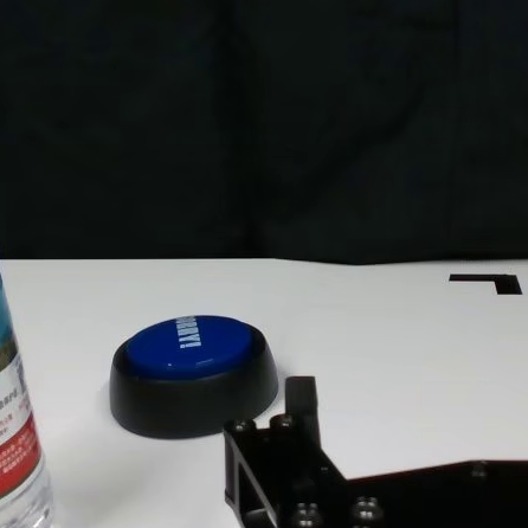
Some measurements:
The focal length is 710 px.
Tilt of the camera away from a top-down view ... 72°
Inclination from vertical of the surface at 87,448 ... 90°
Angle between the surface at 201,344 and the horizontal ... 13°
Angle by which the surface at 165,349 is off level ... 12°
